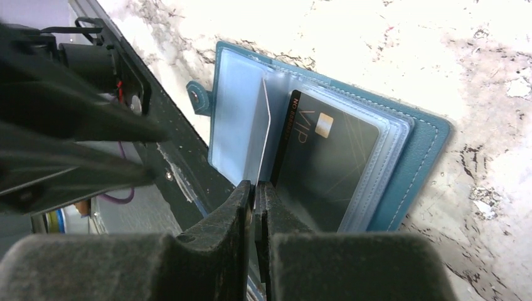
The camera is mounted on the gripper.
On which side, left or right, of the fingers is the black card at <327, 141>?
Right.
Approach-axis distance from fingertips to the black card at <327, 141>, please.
~10 mm.
